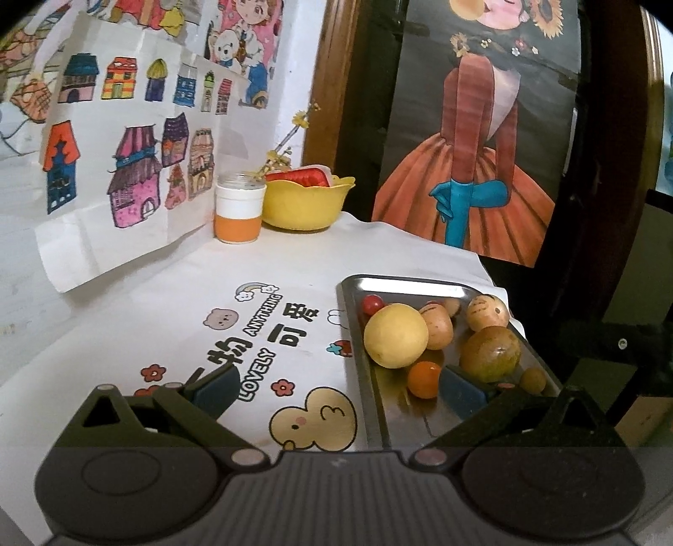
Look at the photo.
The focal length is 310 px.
Q1. From the camera's viewpoint, is the white printed tablecloth at (176, 318) closer in than point (441, 76)? Reply YES or NO.
A1. YES

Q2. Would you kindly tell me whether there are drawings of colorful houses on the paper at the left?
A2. Yes, the paper on the left shows several colorful houses.

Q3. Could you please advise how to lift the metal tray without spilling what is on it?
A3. Hold it firmly by opposite edges and keep it level so the round items don't roll off.

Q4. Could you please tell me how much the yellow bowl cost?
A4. I'm sorry, but I can't tell the bowl's price from the photo.

